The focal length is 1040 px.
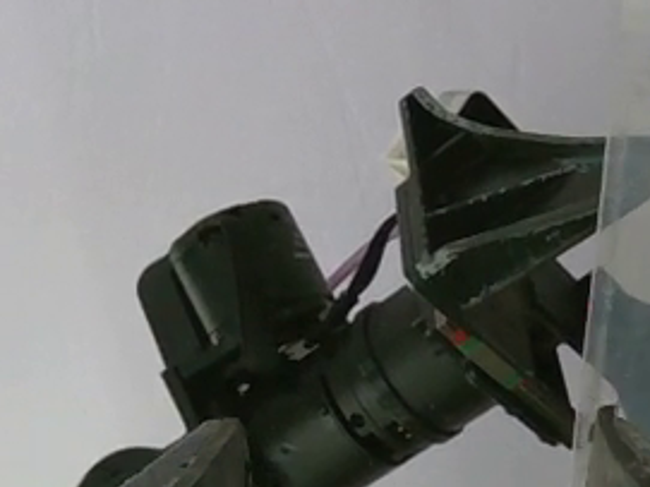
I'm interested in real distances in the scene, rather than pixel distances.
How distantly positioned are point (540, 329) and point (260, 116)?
13.22 inches

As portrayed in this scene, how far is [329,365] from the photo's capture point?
0.383 metres

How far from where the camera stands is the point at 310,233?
657 mm

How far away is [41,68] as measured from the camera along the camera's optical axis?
2.291 ft

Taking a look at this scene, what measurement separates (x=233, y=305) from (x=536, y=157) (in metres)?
0.140

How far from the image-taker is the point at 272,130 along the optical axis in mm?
662

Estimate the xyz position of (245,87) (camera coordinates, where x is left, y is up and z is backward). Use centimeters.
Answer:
(4.7, 9.6, -66.5)

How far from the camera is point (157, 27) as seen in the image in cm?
67.7

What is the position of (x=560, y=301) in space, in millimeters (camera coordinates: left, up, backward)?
(-88, -22, -380)

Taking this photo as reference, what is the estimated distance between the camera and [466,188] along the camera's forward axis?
33.4cm

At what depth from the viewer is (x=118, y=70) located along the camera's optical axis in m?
0.685

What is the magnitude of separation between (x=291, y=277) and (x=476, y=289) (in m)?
0.121

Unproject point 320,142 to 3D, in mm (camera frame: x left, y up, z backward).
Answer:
(1, 61, -654)

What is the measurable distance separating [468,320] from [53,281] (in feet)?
1.488

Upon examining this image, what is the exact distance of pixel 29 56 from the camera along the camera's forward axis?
70.0 cm

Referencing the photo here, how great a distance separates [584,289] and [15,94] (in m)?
0.442

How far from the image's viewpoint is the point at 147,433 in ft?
2.279
